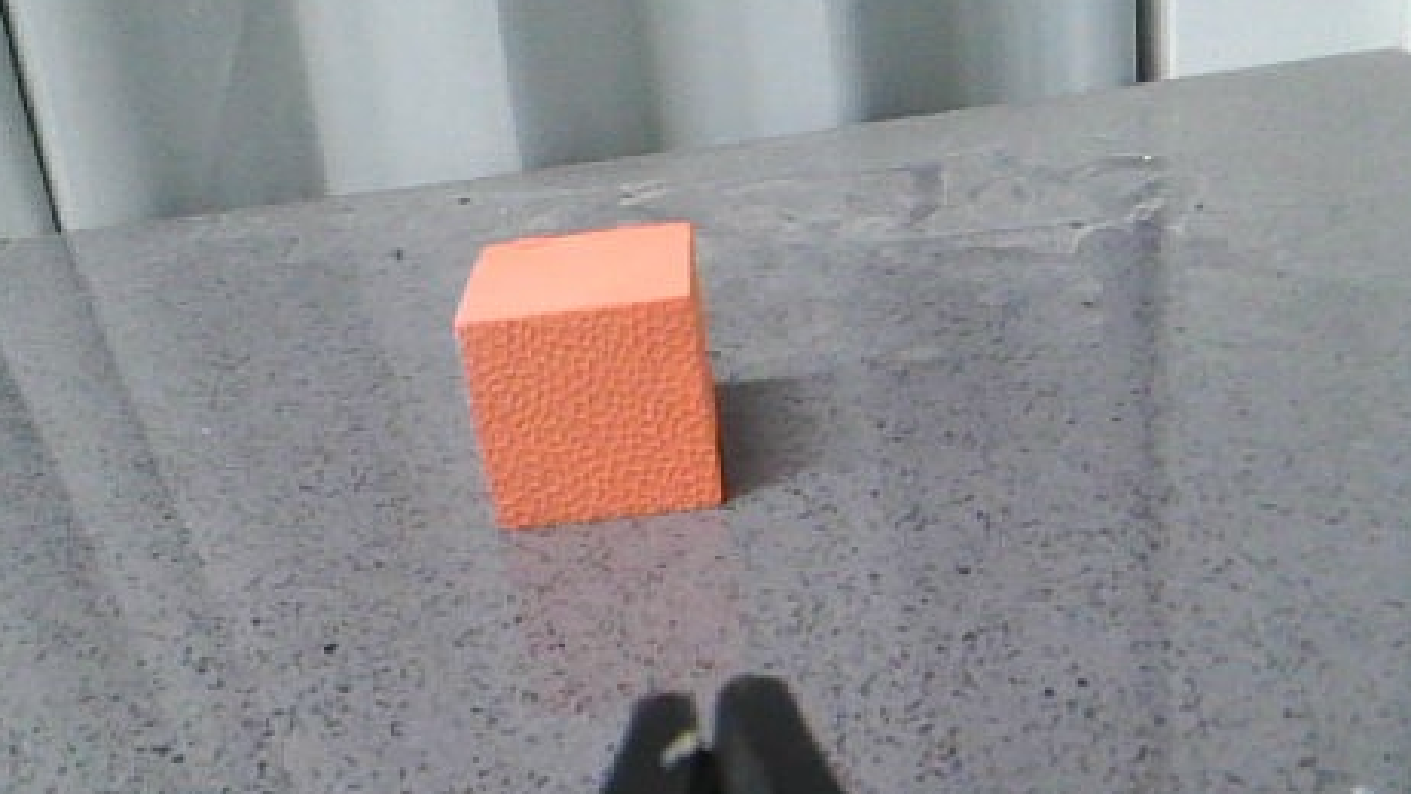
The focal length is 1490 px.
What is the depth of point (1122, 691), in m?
0.28
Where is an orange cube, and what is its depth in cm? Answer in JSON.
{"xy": [581, 331], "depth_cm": 35.8}
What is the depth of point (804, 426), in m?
0.41
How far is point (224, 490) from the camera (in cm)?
43.8
